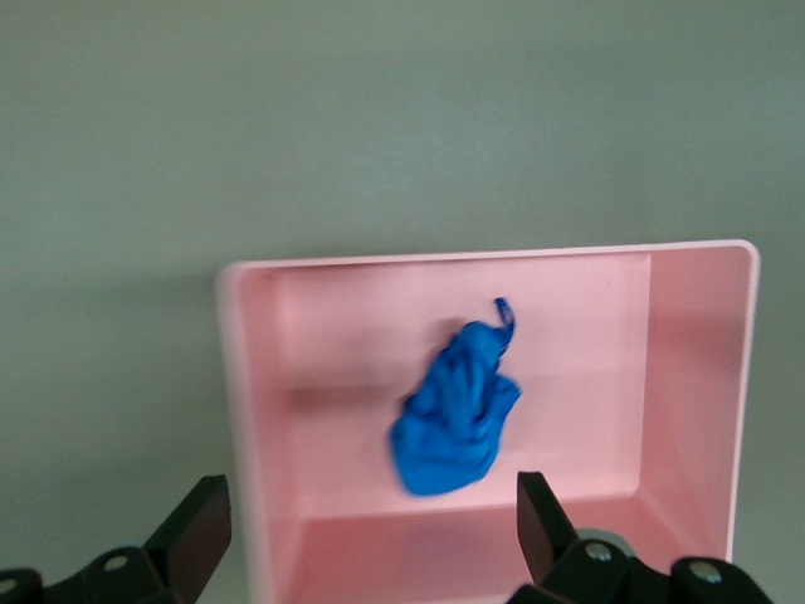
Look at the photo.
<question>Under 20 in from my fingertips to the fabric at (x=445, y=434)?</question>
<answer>yes</answer>
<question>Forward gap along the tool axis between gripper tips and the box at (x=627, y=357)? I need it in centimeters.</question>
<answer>23.5 cm</answer>
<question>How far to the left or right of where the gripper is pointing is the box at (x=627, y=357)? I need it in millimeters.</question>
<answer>right: 196 mm</answer>
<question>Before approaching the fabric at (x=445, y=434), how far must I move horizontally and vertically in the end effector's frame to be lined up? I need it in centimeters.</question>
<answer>right: 4.4 cm, down: 6.7 cm</answer>
